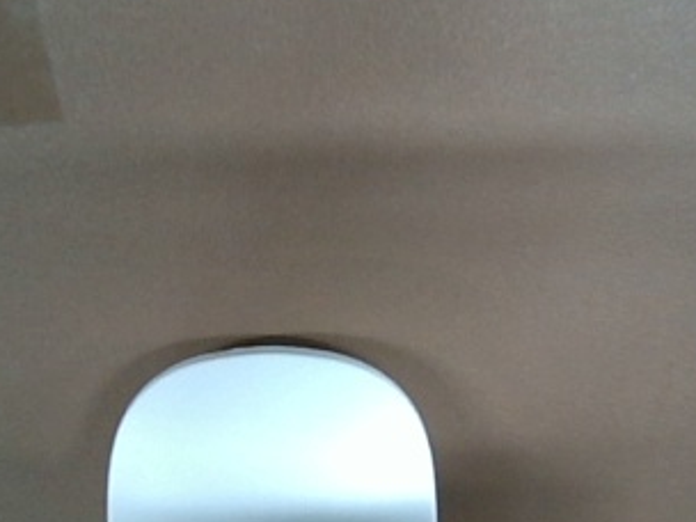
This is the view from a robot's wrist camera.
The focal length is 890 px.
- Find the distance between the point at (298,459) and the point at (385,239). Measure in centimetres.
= 4.1
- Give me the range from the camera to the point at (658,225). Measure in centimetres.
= 15.2
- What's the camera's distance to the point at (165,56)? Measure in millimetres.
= 142
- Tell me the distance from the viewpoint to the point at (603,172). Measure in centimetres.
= 14.9
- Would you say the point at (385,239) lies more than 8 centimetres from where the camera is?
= Yes
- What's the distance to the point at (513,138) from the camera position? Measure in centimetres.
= 14.7
